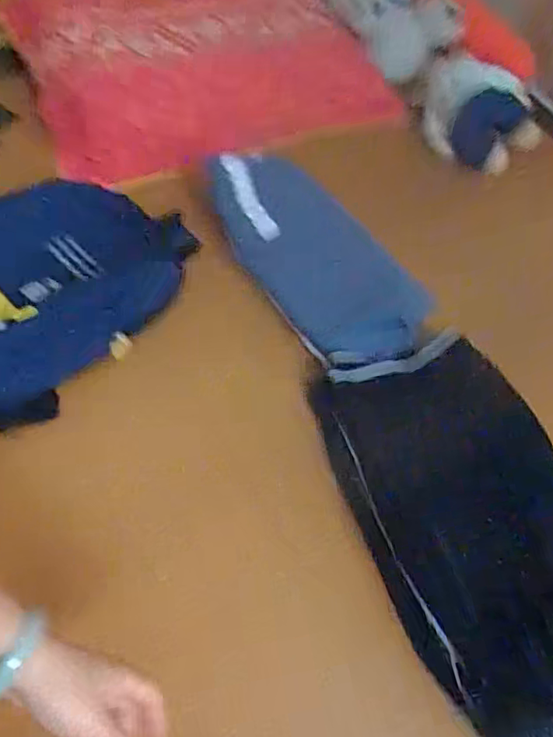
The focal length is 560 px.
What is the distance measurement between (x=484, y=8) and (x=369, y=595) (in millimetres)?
1174

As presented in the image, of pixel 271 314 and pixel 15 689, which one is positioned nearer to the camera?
pixel 15 689

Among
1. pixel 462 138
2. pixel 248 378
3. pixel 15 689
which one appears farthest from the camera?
pixel 462 138

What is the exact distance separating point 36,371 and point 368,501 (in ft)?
1.500

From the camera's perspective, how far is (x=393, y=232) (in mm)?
1168

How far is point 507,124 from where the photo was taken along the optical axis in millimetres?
1003

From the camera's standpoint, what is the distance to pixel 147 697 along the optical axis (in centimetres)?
42.9

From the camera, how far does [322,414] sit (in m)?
0.790

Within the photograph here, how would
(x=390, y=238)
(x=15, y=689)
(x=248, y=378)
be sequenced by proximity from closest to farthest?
(x=15, y=689) < (x=248, y=378) < (x=390, y=238)

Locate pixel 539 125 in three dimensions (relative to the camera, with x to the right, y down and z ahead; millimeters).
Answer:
(474, -438, 999)

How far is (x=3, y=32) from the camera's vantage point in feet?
3.053

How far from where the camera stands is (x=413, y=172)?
1081mm

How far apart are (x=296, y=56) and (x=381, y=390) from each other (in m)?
0.573

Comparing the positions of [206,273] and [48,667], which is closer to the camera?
[48,667]

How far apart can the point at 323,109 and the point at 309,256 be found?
328 millimetres

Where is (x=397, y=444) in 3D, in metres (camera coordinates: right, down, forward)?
(0.164, 0.102, 0.757)

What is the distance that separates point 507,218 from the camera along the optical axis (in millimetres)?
1117

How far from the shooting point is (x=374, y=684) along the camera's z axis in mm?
628

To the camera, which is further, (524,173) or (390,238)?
(390,238)

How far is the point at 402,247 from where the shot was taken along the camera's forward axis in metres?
1.187

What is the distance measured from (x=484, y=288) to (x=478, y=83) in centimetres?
40.9

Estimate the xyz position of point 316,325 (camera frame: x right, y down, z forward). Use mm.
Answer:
(59, -63, 822)

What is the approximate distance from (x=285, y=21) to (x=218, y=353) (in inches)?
26.70
